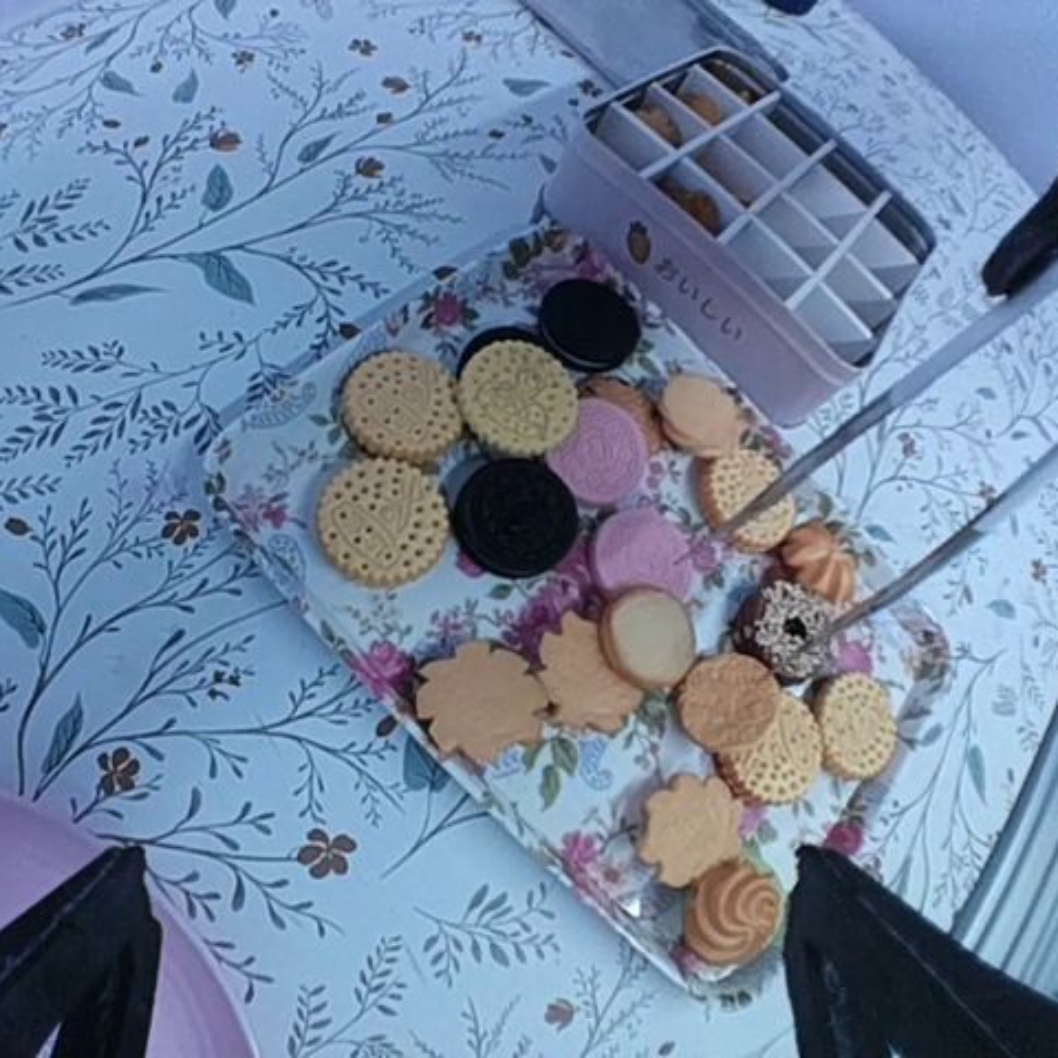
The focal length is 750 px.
- Can you tell me whether the pink divided box seen at (790, 296) or the tan round cookie seen at (382, 516) is smaller in real life?
1. the pink divided box 2. the tan round cookie
- 2. the tan round cookie
- In terms of the image's left and right, which way does the tan round cookie seen at (382, 516) go to reach the pink divided box seen at (790, 296)?
1. left 2. right
- 2. right
- Direction check: does moving the floral tray seen at (569, 794) to the pink divided box seen at (790, 296) mean going left or right in the image?
1. right 2. left
- 1. right
- To head to the tan round cookie seen at (382, 516), should the floral tray seen at (569, 794) move down or up in the image?
1. down 2. up
- 2. up
